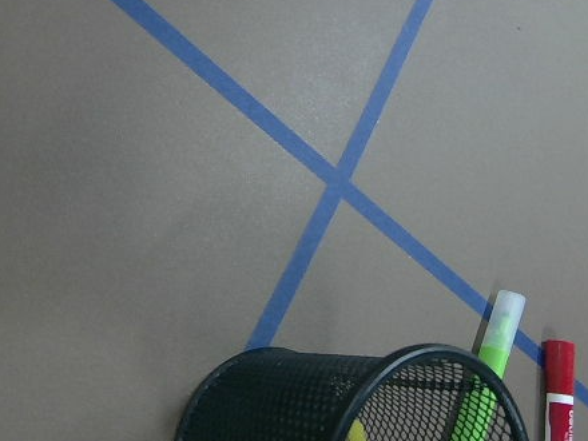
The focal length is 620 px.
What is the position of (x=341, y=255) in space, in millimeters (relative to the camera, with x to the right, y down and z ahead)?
(23, 17, 294)

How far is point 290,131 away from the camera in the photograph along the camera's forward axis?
28.7 centimetres

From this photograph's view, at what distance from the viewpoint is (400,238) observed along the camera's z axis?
317 millimetres

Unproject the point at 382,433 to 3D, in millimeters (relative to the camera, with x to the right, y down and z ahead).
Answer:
(39, 93, 272)

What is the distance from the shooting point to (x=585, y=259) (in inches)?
16.11

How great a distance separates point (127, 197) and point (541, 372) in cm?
26.6

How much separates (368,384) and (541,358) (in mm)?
230

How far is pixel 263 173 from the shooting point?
0.904 feet

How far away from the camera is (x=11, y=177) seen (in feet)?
0.71

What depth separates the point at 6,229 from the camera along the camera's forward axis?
0.21 m

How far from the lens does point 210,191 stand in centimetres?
25.9

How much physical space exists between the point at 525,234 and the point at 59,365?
276 mm

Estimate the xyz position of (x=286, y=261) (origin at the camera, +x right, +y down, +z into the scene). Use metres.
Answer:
(-0.003, 0.018, 0.276)

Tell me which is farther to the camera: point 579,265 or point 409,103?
point 579,265

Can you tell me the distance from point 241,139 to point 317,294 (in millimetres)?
78

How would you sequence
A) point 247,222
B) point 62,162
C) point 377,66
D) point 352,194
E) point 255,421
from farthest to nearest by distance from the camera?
1. point 377,66
2. point 352,194
3. point 247,222
4. point 62,162
5. point 255,421

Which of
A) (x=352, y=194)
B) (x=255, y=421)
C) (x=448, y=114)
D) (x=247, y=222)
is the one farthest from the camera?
(x=448, y=114)

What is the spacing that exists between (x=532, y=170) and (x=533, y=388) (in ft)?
0.44

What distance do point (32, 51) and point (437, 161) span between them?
21.1 centimetres

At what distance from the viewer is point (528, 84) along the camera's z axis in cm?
40.0

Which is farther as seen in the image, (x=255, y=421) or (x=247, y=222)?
(x=247, y=222)

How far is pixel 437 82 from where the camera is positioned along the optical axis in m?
0.35

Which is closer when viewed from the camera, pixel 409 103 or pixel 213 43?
pixel 213 43
